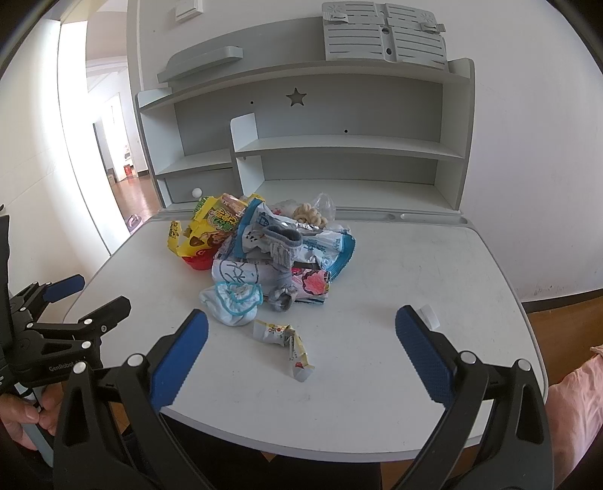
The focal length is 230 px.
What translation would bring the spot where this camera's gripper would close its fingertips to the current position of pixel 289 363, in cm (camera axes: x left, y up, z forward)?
(1.5, -8.4, 9.0)

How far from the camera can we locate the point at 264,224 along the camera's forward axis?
0.299m

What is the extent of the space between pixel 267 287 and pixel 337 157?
1.367 feet

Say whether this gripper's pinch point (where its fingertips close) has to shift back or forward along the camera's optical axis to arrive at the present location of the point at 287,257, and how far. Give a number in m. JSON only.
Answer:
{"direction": "forward", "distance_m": 0.116}

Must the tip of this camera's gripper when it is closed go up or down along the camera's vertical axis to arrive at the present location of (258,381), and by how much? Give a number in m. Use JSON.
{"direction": "down", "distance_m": 0.099}

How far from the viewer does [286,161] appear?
591mm

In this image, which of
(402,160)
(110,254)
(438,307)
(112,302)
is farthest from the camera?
(110,254)

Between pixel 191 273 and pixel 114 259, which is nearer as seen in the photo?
pixel 191 273

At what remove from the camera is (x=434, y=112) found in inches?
17.08

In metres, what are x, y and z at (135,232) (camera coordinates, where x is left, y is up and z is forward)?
(0.431, 0.040, 0.483)

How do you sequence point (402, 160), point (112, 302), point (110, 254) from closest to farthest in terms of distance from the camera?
point (112, 302) → point (402, 160) → point (110, 254)

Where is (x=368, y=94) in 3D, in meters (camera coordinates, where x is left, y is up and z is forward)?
(-0.156, 0.365, 0.448)

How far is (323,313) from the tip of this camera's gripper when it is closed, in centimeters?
14.7

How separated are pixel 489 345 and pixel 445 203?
1.214 feet

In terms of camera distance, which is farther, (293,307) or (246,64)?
(246,64)

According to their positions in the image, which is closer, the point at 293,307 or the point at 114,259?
the point at 293,307

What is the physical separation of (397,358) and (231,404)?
176 mm

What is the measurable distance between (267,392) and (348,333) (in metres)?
0.110

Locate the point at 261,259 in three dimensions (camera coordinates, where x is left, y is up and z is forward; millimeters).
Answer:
(55, -16, 306)

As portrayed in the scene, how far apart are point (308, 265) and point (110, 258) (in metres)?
0.464

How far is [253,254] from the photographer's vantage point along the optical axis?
1.017 ft

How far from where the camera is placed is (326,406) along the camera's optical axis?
0.179 meters

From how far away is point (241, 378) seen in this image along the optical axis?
8.10 inches

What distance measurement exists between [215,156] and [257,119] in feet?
0.475

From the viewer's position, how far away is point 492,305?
23.4 centimetres

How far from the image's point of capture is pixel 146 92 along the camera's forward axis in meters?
0.390

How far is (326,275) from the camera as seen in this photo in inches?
11.57
